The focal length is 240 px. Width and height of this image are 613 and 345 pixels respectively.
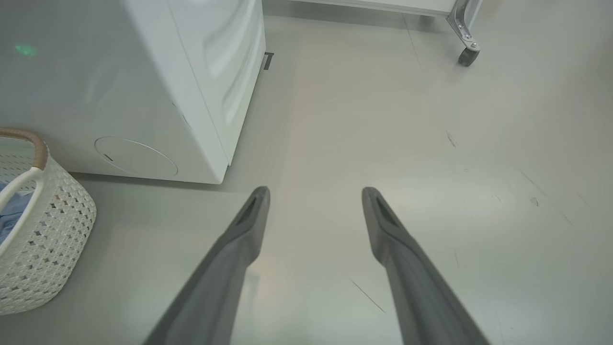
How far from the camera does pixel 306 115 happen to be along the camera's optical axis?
1.716ft

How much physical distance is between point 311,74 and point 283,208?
377 millimetres

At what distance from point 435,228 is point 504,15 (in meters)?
1.04

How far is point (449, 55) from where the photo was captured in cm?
69.2

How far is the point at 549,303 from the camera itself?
342 mm

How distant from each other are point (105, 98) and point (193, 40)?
0.11 metres

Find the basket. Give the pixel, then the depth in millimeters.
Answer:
(43, 239), 268 millimeters

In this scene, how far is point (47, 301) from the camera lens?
298 millimetres

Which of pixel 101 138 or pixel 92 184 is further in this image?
pixel 92 184

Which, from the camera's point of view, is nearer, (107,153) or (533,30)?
(107,153)

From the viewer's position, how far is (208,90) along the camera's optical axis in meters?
0.30

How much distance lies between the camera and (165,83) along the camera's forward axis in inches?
8.63

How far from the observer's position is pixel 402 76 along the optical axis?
620 millimetres

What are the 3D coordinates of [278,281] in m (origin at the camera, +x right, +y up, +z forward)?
(-0.039, -0.159, 0.341)

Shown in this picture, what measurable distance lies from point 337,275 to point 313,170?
185mm

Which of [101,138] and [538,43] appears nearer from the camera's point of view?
[101,138]

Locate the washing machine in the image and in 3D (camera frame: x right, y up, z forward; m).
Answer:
[144,86], at (-0.151, 0.080, 0.219)

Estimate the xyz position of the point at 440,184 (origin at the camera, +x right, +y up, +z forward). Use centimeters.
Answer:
(25.8, -2.4, 44.6)

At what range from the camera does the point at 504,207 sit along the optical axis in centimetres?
42.7
